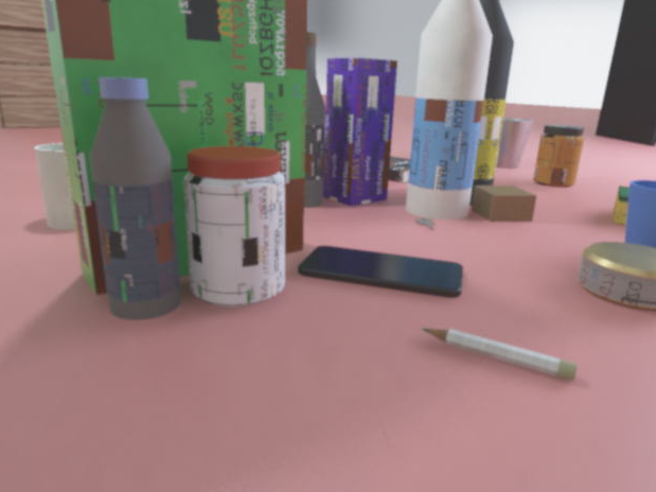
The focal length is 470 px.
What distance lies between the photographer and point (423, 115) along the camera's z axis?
0.61m

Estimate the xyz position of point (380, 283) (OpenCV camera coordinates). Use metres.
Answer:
(0.047, 0.033, 0.418)

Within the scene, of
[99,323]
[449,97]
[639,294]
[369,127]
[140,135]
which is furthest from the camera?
[369,127]

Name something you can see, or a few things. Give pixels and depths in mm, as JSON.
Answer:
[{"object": "phone", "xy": [384, 270], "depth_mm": 438}, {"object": "box", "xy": [358, 128], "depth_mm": 659}, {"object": "cup", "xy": [512, 142], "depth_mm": 1027}, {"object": "jar", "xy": [559, 155], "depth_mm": 851}]

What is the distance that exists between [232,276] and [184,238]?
0.282 ft

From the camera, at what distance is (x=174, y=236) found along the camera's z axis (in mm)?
357

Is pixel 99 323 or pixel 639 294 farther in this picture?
pixel 639 294

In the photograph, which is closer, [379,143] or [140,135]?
[140,135]

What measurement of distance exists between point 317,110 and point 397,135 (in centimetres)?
106.6

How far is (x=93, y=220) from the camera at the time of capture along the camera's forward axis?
14.56 inches

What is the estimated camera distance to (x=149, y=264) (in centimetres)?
34.1

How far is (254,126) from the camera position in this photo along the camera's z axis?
0.43m

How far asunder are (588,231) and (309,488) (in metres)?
0.54

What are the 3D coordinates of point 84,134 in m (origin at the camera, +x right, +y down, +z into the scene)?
(-0.180, -0.083, 0.349)

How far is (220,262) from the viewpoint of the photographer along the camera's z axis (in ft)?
1.17

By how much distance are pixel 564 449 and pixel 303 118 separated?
0.35 m

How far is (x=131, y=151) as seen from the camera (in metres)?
0.32

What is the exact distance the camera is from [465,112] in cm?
59.7
